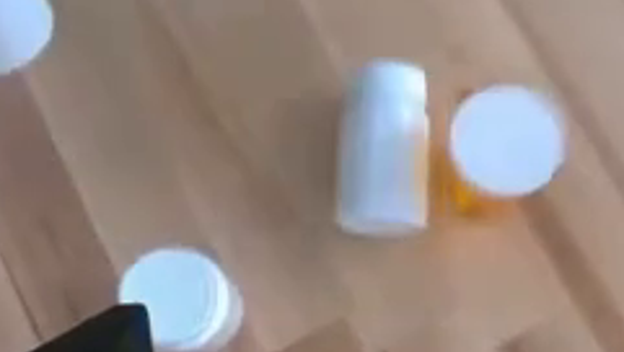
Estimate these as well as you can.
(1) Suppose a bug flipped the camera feed horizontally. Would the bottle near [384, 117] then show up to the left or right of the white cap near [506, 125]?
Solution: Right
(2) Would the NumPy slice img[:, img.shape[1] // 2:] include the white cap near [506, 125]?
Solution: Yes
